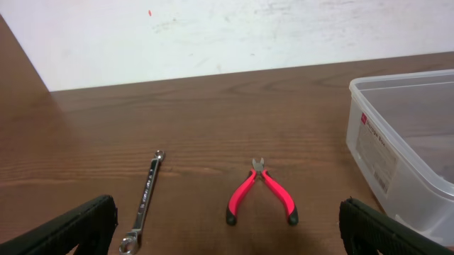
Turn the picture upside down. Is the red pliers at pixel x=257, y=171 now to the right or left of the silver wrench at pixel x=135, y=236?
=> left
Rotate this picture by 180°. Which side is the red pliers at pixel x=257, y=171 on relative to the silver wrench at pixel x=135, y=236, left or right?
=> left
